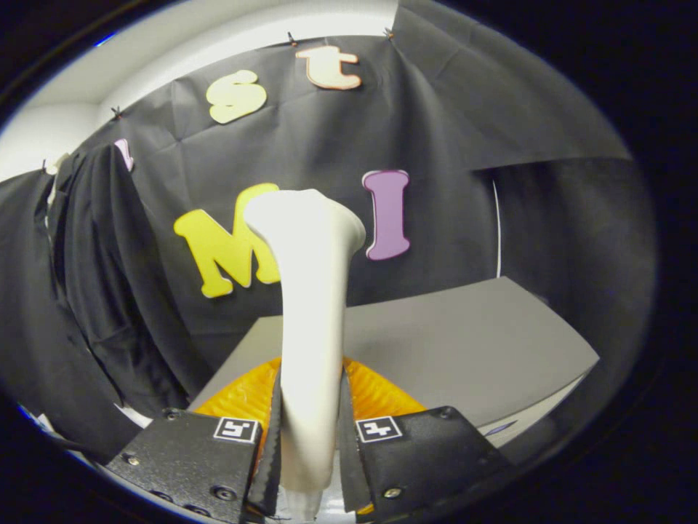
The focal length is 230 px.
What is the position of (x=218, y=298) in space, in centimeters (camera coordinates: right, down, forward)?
(-40.7, 13.1, 64.8)

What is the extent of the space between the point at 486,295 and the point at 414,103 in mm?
608

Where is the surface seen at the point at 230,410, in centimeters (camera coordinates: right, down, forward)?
(-4.5, 7.1, 6.8)

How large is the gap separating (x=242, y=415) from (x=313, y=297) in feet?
0.256

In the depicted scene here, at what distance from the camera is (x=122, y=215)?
21.8 cm

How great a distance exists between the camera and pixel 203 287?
0.634m

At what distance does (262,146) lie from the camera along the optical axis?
544 millimetres

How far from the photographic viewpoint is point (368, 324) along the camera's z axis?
1.146 feet

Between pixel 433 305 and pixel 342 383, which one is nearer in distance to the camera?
pixel 342 383

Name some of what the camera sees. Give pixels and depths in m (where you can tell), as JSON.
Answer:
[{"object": "dark garment", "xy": [104, 277]}, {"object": "white garment steamer", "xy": [311, 292], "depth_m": 0.124}]

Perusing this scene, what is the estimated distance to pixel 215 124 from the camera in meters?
0.505

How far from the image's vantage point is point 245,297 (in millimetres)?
658

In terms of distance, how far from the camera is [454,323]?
295 millimetres

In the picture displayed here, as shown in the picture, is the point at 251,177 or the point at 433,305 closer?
the point at 433,305

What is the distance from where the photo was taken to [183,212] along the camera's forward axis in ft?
1.853

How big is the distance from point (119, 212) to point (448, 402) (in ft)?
1.650

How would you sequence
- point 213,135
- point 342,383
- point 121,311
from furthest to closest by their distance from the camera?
point 213,135
point 121,311
point 342,383

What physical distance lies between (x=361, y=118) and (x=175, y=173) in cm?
59.5
